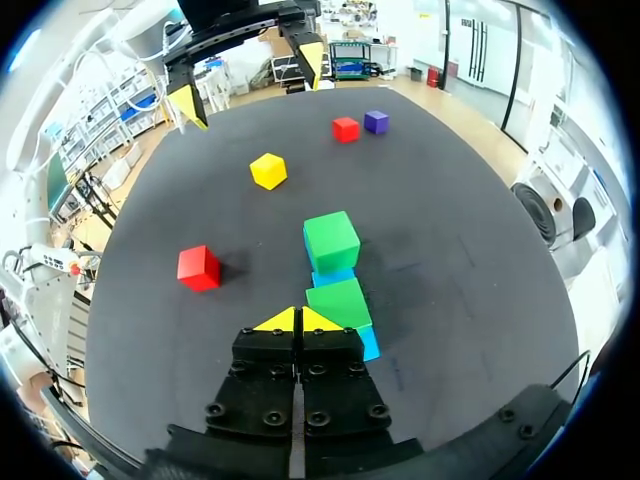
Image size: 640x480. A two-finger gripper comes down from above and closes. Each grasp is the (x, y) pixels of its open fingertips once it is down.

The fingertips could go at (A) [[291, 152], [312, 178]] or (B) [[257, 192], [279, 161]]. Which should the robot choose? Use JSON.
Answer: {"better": "B", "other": "misses"}

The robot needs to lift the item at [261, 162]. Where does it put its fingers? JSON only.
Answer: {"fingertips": [[244, 180], [297, 170]]}

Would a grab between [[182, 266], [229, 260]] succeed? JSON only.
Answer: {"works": true}

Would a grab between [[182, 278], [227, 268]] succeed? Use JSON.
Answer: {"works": true}

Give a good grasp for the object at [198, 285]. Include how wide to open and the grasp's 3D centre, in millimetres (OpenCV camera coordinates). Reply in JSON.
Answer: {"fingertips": [[210, 293], [215, 253]], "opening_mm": 43, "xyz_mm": [-88, 38, 186]}

